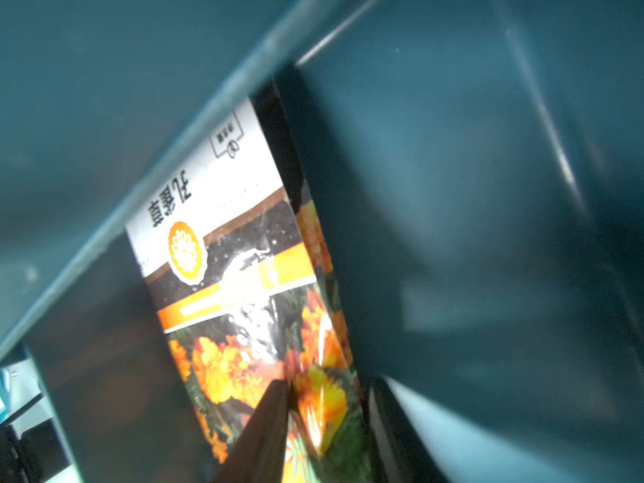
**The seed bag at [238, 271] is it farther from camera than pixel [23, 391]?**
No

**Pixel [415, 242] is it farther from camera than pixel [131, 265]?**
No

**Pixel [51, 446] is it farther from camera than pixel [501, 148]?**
Yes

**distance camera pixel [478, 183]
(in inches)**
Maybe 2.9 inches.

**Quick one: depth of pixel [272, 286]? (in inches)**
Looks like 3.6 inches.

